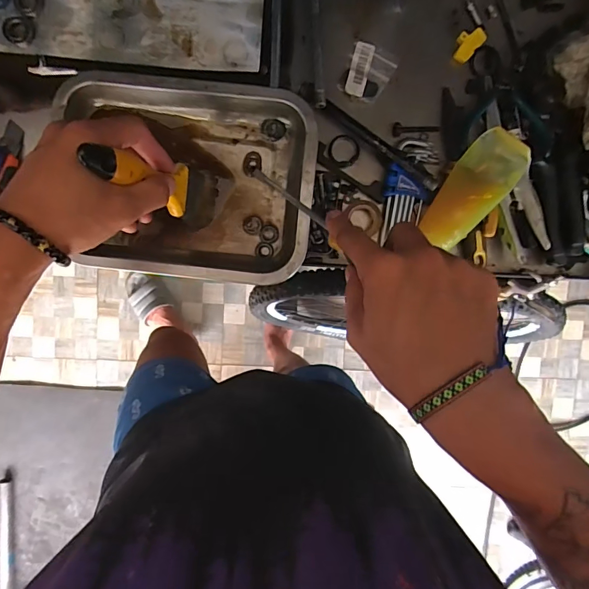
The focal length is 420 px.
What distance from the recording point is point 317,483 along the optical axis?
31.0 cm

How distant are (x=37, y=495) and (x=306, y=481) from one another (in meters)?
1.473

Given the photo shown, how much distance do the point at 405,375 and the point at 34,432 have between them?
5.093 ft

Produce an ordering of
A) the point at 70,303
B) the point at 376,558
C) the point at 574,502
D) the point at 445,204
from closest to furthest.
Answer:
the point at 574,502 → the point at 376,558 → the point at 445,204 → the point at 70,303

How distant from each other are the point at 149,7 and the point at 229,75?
0.349 feet

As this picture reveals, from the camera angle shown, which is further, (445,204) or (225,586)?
(445,204)

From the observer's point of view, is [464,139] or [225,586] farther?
[464,139]

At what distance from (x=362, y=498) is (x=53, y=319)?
1.347 meters

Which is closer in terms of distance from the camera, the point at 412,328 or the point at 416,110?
the point at 412,328

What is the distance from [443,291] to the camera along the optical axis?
9.51 inches

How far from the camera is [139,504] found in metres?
0.306

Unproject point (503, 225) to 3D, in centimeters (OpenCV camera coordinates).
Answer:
(22.6, -7.4, 45.0)

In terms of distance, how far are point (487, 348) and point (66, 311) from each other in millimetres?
1412

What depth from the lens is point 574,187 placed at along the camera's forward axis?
44.9 cm

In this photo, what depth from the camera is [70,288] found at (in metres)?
1.344

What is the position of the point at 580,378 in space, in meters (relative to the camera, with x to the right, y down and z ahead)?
(0.986, 0.289, 1.433)

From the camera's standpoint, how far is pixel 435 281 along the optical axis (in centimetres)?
24.3

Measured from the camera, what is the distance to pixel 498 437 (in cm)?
23.0

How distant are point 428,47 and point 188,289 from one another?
1.052 m

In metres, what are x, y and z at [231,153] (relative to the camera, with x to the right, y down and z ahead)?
(-0.068, -0.151, 0.444)

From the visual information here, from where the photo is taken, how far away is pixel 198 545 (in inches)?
10.22

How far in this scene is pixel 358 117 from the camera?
0.450 m

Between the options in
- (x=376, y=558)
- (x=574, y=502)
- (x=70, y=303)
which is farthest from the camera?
(x=70, y=303)
